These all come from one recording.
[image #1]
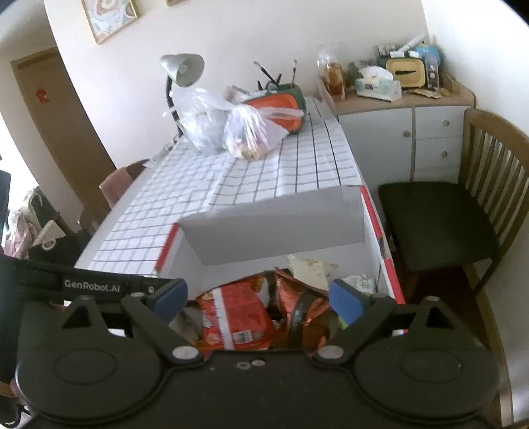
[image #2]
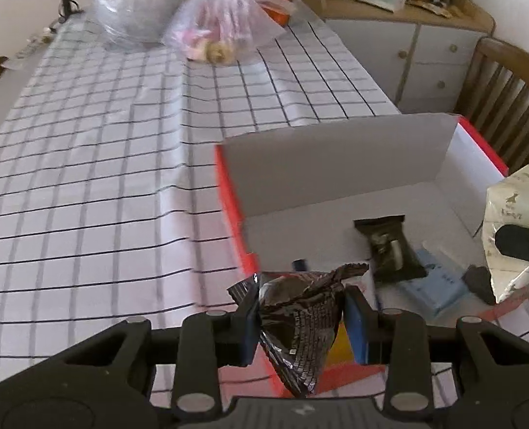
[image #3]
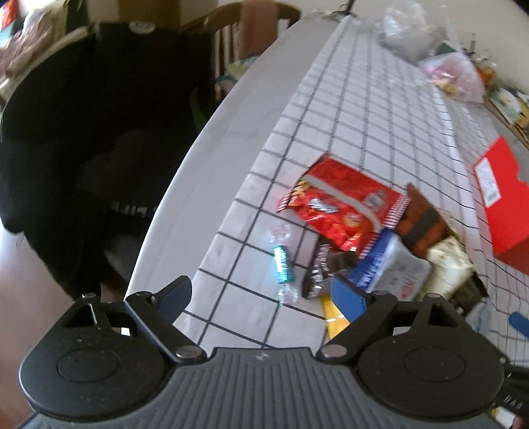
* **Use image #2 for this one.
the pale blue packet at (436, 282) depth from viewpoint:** 32.0cm
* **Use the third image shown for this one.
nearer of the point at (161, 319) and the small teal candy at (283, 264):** the point at (161, 319)
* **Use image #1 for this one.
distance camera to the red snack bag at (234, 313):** 27.5cm
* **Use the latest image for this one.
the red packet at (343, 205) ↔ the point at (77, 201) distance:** 50.7cm
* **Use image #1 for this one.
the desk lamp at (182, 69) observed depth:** 70.1cm
